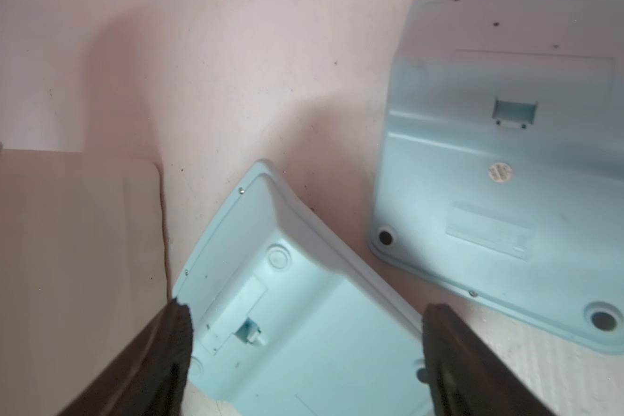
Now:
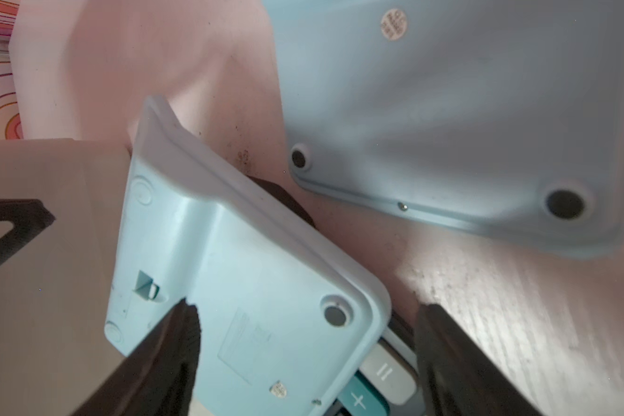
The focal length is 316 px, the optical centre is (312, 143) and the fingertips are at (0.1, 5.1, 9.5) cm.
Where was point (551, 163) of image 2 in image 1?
[597, 293]
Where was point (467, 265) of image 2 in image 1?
[511, 342]
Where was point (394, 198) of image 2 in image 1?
[468, 286]
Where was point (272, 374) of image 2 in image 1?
[346, 414]
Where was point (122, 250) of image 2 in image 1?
[233, 298]
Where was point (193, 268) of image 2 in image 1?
[299, 321]
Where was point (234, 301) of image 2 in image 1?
[329, 353]
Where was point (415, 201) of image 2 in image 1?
[486, 292]
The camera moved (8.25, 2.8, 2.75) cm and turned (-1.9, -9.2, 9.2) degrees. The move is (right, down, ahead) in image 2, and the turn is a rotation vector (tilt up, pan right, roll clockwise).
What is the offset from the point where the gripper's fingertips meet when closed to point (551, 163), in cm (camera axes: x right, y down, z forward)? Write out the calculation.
Match in image 1: (597, 293)
Lens distortion: small
Corrected for the turn = (597, 293) rotated by (1.9, 9.2, -9.2) degrees = (725, 248)
Disparity in x = 725 − 551 = 174 px
Pixels from centre = 725 − 312 = 413 px
Depth = (focal length × move right − pixels from centre × move ahead) ÷ disparity = (316 × 8.25 − 413 × 2.75) ÷ 174 = (2607 − 1135.75) ÷ 174 = 1471.25 ÷ 174 = 8.5 cm
Right of the camera = (x − centre x) × depth ÷ focal length = (551 − 312) × 8.5 ÷ 316 = 6.4 cm
Down from the camera = (y − centre y) × depth ÷ focal length = (163 − 143) × 8.5 ÷ 316 = 0.5 cm
From the fingertips = (right, down, depth) − fingertips = (6.4, 0.5, 8.5) − (0.1, 5.1, 9.5) = (6.3, -4.6, -1.0) cm
Would the fingertips close on that exact spot? no
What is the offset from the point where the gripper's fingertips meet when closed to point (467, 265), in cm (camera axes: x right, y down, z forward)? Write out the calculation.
Match in image 1: (511, 342)
Lens distortion: small
Corrected for the turn = (511, 342) rotated by (1.9, 9.2, -9.2) degrees = (619, 311)
Disparity in x = 619 − 467 = 152 px
Pixels from centre = 619 − 312 = 307 px
Depth = (focal length × move right − pixels from centre × move ahead) ÷ disparity = (316 × 8.25 − 307 × 2.75) ÷ 152 = (2607 − 844.25) ÷ 152 = 1762.75 ÷ 152 = 11.6 cm
Right of the camera ≈ 5.7 cm
Down from the camera ≈ 4.2 cm
From the fingertips = (right, down, depth) − fingertips = (5.7, 4.2, 11.6) − (0.1, 5.1, 9.5) = (5.6, -0.9, 2.1) cm
Would the fingertips close on that exact spot? no
